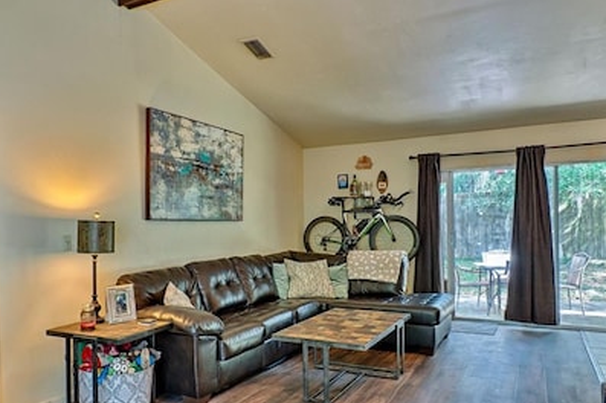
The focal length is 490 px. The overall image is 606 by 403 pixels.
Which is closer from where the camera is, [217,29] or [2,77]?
[2,77]

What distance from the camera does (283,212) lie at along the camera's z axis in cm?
676

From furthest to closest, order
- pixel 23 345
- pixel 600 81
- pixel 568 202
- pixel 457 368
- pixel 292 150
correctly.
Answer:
pixel 292 150 > pixel 568 202 > pixel 600 81 > pixel 457 368 > pixel 23 345

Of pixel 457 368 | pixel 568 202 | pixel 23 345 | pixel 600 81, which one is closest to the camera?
pixel 23 345

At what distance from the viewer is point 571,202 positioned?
5.91m

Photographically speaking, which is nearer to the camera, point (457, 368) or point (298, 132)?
point (457, 368)

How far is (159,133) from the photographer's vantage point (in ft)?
14.2

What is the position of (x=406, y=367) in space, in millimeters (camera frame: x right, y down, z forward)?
(899, 1453, 4204)

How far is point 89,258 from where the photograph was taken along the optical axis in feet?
11.8

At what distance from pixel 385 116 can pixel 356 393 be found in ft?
11.8

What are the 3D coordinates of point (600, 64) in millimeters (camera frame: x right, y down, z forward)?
(2615, -1182, 4663)

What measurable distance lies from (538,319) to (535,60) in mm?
2938

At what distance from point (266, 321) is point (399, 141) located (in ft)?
12.1

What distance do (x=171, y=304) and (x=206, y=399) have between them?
2.68 ft

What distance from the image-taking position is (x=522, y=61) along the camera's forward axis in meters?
4.68

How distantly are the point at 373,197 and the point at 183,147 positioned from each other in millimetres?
3141

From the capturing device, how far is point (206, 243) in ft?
16.5

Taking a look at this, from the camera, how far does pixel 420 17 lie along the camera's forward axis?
13.5 ft

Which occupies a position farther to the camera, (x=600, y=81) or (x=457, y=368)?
(x=600, y=81)

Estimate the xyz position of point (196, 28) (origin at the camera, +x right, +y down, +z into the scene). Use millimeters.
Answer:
(-978, -1547, 4521)

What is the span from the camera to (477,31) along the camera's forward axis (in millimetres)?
4259

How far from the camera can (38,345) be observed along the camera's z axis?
3.15m

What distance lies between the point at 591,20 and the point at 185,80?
341cm
